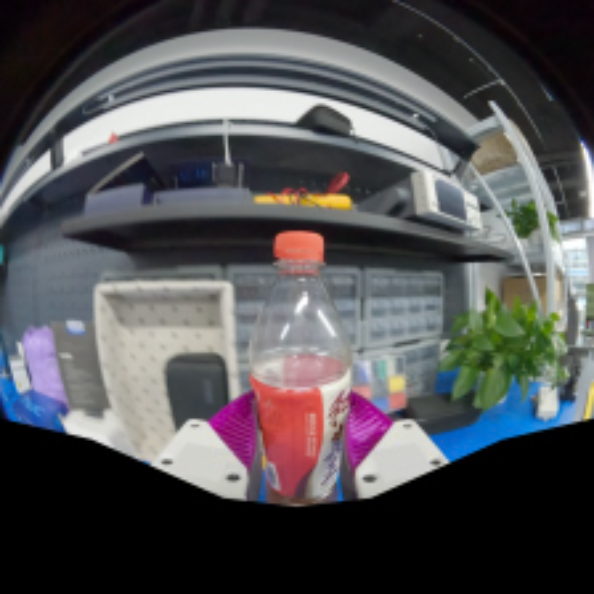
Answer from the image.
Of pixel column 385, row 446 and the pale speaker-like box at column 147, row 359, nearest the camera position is pixel column 385, row 446.
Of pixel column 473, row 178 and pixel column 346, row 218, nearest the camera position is pixel column 346, row 218.
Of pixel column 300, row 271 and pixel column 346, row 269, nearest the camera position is pixel column 300, row 271.
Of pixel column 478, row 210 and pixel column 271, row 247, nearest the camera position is pixel column 478, row 210.
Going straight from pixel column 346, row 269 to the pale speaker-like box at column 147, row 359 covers 17.4 in.
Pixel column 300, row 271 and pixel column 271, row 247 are 22.0 in apart.
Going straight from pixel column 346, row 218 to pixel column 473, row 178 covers 36.4 in.
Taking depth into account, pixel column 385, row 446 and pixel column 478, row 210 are 21.6 in apart.
